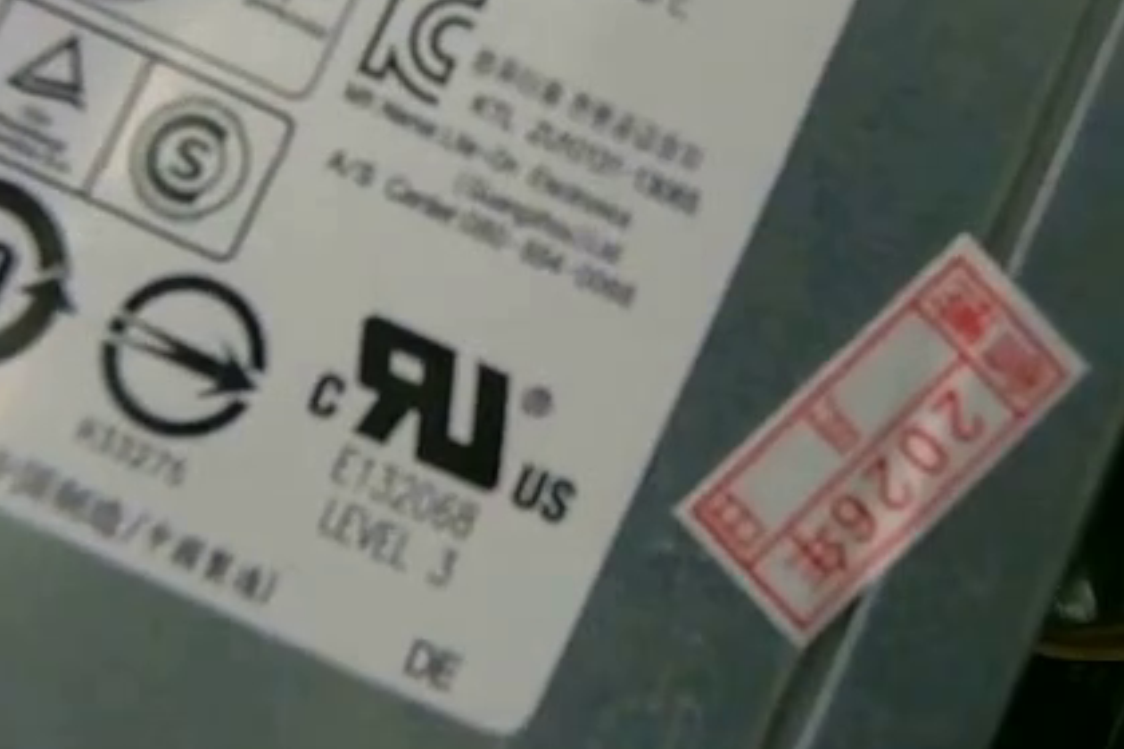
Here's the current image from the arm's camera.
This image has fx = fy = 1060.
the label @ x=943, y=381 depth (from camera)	1.6 inches
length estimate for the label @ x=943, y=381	0.6 inches
